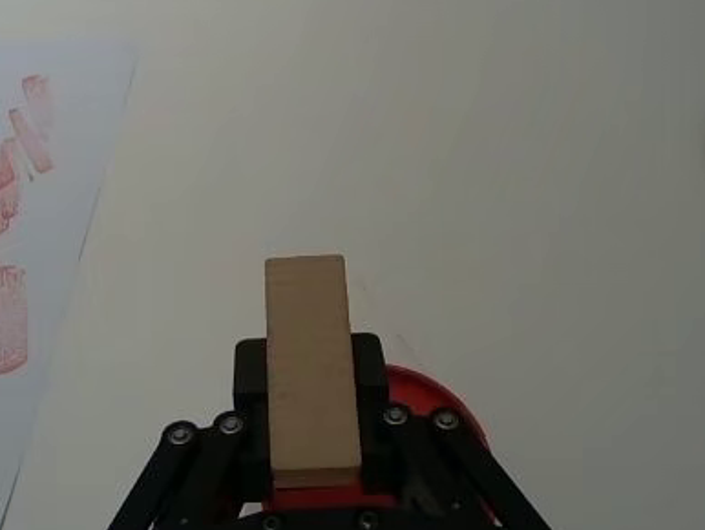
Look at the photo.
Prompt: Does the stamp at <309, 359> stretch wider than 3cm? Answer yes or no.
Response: No.

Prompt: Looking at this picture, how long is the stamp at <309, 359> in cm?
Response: 4.8cm.

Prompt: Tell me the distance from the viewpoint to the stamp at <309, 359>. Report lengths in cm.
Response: 15.2cm.

